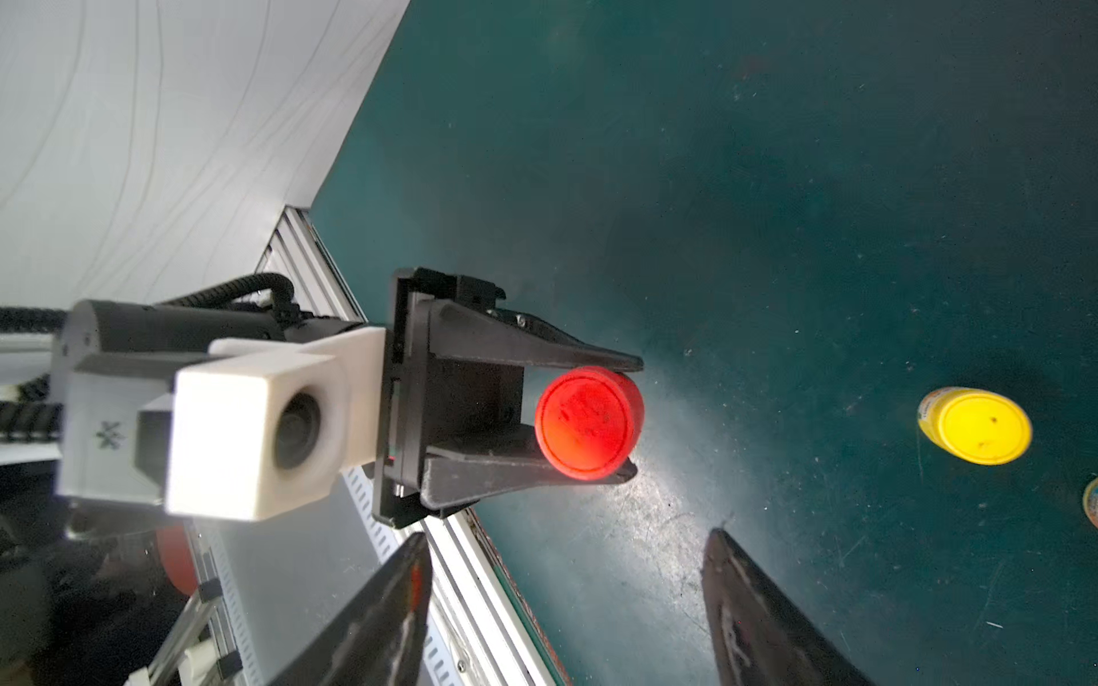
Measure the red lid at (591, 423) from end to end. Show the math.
Actual span ≈ 3.4 cm
Edges: (537, 404), (637, 440)
Span in pixels = √((637 − 537)² + (440 − 404)²) = 106 px
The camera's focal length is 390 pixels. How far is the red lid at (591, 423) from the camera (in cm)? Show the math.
Distance from the camera = focal length × actual span ÷ span in pixels = 390 × 3.4 ÷ 106 = 12.5 cm
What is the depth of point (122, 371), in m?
0.086
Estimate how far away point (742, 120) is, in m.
0.286
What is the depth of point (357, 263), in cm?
50.6
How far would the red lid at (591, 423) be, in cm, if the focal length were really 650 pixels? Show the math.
Distance from the camera = focal length × actual span ÷ span in pixels = 650 × 3.4 ÷ 106 = 20.8 cm
